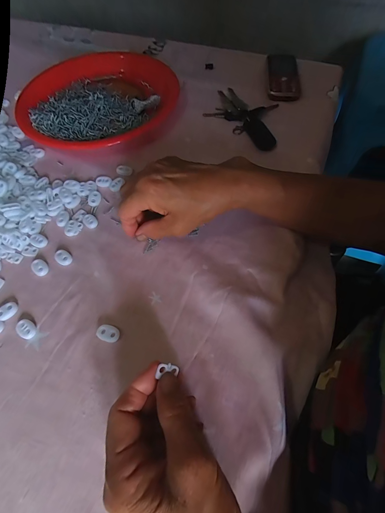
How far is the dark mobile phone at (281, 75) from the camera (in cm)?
45.7
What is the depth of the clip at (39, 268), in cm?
30.2
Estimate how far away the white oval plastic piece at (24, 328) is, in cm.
26.8
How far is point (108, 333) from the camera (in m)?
0.26
